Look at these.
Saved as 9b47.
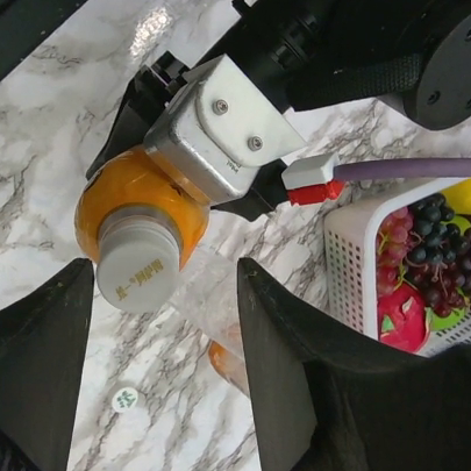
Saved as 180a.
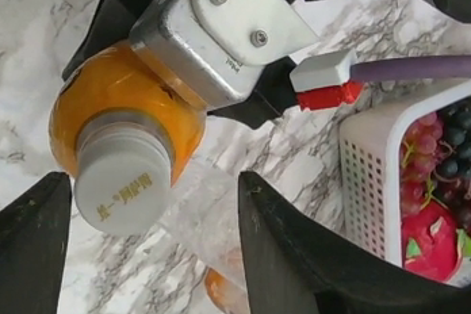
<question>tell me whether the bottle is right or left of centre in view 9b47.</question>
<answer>left</answer>
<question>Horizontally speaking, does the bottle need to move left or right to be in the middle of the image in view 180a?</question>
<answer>right</answer>
